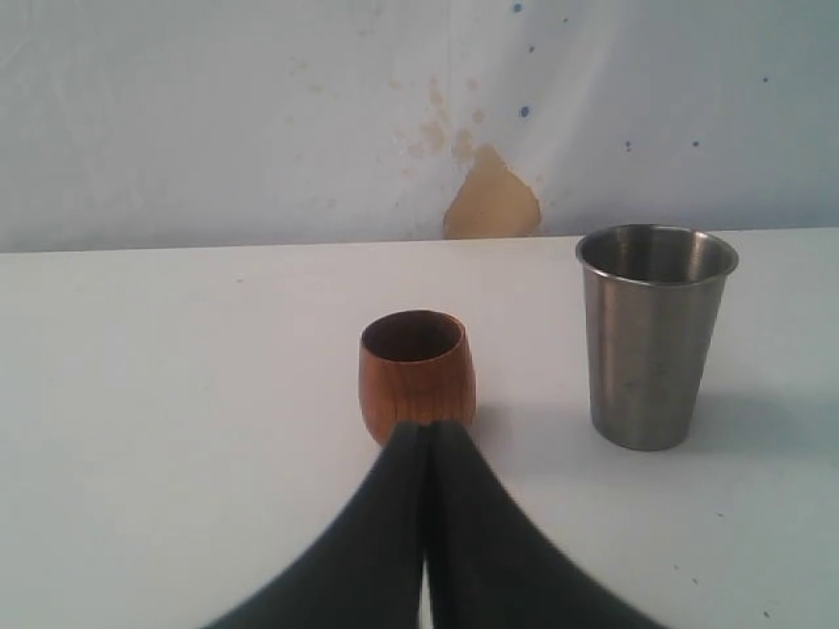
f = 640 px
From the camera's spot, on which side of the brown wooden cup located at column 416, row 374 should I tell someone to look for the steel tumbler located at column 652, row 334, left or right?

right

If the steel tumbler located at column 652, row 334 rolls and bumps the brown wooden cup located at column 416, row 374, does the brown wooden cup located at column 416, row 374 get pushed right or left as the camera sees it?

left

